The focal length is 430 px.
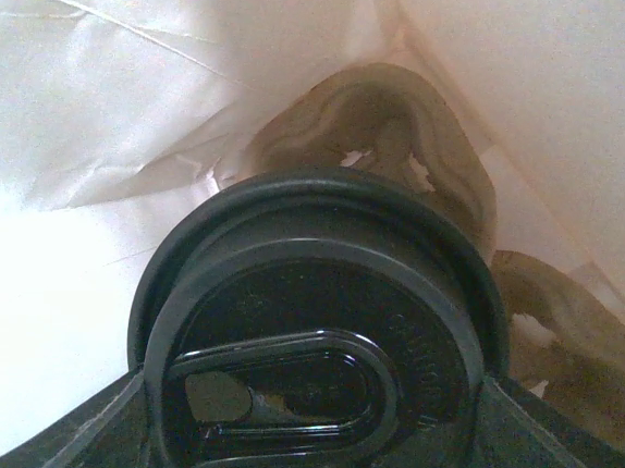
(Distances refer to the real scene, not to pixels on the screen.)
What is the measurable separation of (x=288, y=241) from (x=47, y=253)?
0.510 feet

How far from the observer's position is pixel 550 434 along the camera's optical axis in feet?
0.20

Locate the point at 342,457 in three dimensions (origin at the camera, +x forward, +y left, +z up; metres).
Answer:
(0.085, -0.006, -0.045)

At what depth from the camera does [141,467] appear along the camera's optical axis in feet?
0.26

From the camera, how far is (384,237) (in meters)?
0.08

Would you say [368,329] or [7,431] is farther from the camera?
[7,431]

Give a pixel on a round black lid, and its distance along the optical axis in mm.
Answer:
[316,323], 83 mm

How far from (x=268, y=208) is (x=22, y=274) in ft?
0.48

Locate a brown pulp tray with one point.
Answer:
(392, 122)

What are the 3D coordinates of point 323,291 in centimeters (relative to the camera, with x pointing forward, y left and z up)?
(8.1, -0.2, -1.1)

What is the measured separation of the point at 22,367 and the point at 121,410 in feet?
0.42

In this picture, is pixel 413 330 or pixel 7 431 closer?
pixel 413 330

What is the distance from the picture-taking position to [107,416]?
6.7cm

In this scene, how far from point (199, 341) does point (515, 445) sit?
5.9 centimetres

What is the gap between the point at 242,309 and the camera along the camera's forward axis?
8.3 centimetres

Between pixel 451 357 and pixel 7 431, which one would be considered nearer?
pixel 451 357

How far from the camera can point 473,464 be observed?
0.09 metres

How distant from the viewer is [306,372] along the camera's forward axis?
86 millimetres

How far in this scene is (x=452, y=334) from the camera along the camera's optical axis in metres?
0.08
